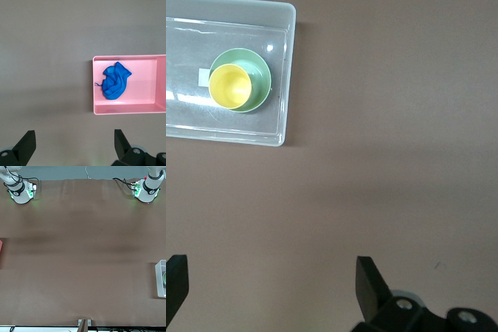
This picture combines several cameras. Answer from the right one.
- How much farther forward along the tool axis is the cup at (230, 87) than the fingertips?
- Still 37.0 centimeters.
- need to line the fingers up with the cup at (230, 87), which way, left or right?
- Left, as far as I can tell.
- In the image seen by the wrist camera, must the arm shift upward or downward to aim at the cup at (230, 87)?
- Up, as the camera sees it.
